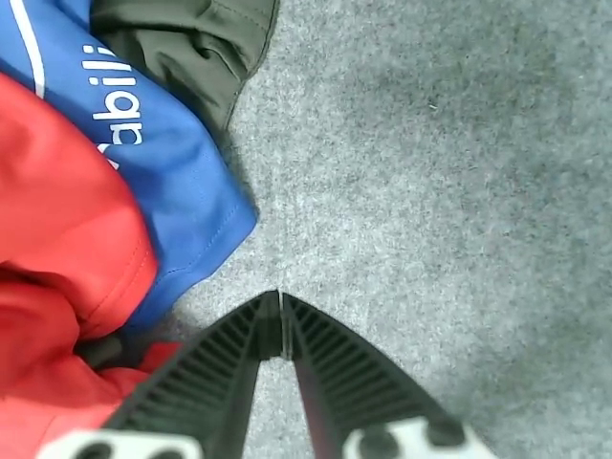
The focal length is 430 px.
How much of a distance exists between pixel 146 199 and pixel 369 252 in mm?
115

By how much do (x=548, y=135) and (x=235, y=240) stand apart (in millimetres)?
163

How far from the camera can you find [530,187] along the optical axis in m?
0.218

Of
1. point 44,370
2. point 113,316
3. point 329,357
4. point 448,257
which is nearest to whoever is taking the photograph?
point 329,357

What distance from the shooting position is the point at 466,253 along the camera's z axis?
0.228 m

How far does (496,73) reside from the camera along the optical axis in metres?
0.205

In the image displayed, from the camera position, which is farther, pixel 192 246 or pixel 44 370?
pixel 192 246

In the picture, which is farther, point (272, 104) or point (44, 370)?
point (272, 104)

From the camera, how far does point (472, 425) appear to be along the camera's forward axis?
0.251 m

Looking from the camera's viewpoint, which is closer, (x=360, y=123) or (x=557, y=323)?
(x=360, y=123)

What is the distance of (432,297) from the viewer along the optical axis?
0.235 m

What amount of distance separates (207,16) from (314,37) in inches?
1.94

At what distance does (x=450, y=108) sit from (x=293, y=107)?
0.252 feet

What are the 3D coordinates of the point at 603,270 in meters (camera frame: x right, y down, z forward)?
(0.156, 0.021, 0.226)

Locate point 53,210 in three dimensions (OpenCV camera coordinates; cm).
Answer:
(-9.5, -0.7, 16.5)

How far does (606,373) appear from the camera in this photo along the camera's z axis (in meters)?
0.240

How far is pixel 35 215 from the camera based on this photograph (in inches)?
6.32

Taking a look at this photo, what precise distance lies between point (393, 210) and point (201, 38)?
0.403 feet

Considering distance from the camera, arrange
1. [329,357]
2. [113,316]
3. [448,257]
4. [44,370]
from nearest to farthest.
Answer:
1. [329,357]
2. [44,370]
3. [113,316]
4. [448,257]

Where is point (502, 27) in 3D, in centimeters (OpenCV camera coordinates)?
(9.1, -9.4, 20.0)

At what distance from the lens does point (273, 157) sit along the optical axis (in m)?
0.220

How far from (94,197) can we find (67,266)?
33mm

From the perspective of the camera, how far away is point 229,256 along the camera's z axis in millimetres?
235
